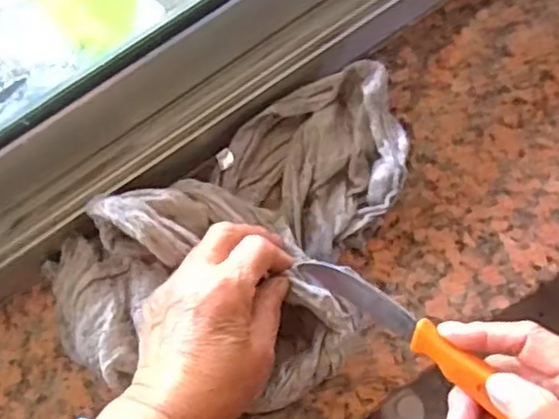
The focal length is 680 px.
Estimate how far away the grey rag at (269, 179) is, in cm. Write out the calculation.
Edge pixels: (62, 335), (410, 146)
True size ≈ 25.6 cm
Apparent size = √((410 − 62)² + (335 − 146)²) = 396 px
Distance from the camera = focal length × true size / apparent size = 680 × 25.6 / 396 = 44.0 cm
